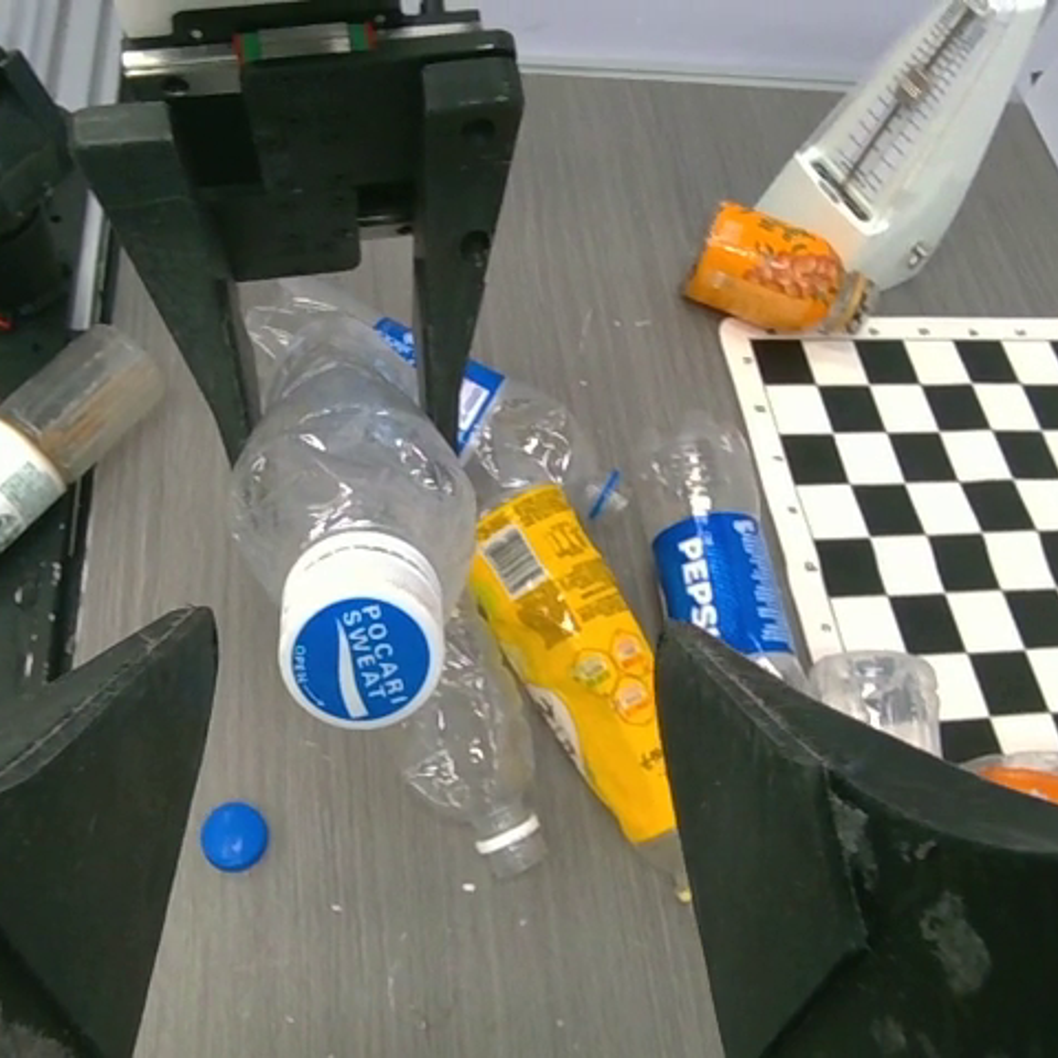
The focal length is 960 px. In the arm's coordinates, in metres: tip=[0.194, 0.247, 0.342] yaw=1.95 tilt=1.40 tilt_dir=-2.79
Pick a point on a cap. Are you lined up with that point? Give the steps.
Cap: pixel (362, 594)
Where the gripper would land if lowered straight down: (412, 687)
Offset right in the picture ≈ -0.010 m
Offset up in the picture ≈ 0.013 m
Picture right, in the arm's axes = (cos(yaw), sin(yaw)) = (cos(1.95), sin(1.95)) = (-0.370, 0.929)
Picture up, in the arm's axes = (-sin(yaw), cos(yaw)) = (-0.929, -0.370)
Move = offset right × picture right + offset up × picture up = -0.010 × (-0.370, 0.929) + 0.013 × (-0.929, -0.370) = (-0.008, -0.014) m
Target = tip + move = (0.194, 0.247) + (-0.008, -0.014) = (0.186, 0.233) m
Distance to move = √((-0.008)² + (-0.014)²) = 0.016 m
Lined up (within 0.02 m)? 0.016 < 0.02, so yes
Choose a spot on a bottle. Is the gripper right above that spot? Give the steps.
Bottle: pixel (25, 452)
Where the gripper would land if lowered straight down: (412, 687)
Offset right in the picture ≈ -0.169 m
Offset up in the picture ≈ 0.205 m
Picture right, in the arm's axes = (cos(yaw), sin(yaw)) = (cos(1.95), sin(1.95)) = (-0.370, 0.929)
Picture up, in the arm's axes = (-sin(yaw), cos(yaw)) = (-0.929, -0.370)
Move = offset right × picture right + offset up × picture up = -0.169 × (-0.370, 0.929) + 0.205 × (-0.929, -0.370) = (-0.128, -0.233) m
Target = tip + move = (0.194, 0.247) + (-0.128, -0.233) = (0.066, 0.014) m
Distance to move = √((-0.128)² + (-0.233)²) = 0.266 m
Lined up (within 0.02 m)? 0.266 ≥ 0.02, so no
